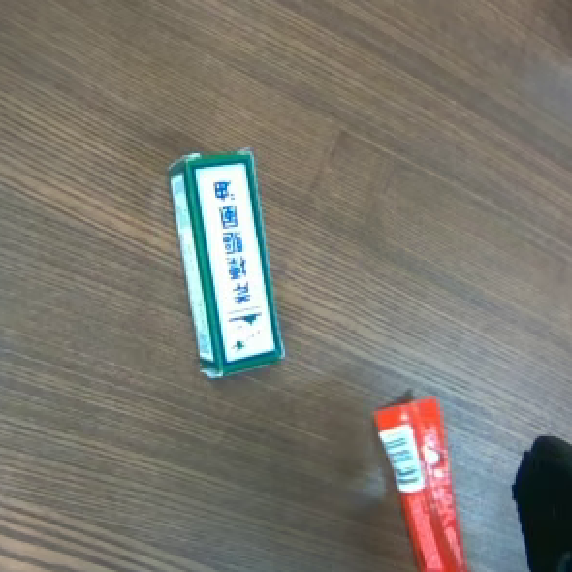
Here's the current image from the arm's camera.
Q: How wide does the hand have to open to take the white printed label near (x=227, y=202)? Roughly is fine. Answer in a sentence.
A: The estimated width of the white printed label near (x=227, y=202) is 22 millimeters.
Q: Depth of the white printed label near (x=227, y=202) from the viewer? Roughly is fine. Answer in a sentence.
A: The camera is separated from the white printed label near (x=227, y=202) by 272 millimeters.
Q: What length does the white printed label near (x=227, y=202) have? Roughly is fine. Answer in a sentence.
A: Physically, the white printed label near (x=227, y=202) is about 83 millimeters in length.
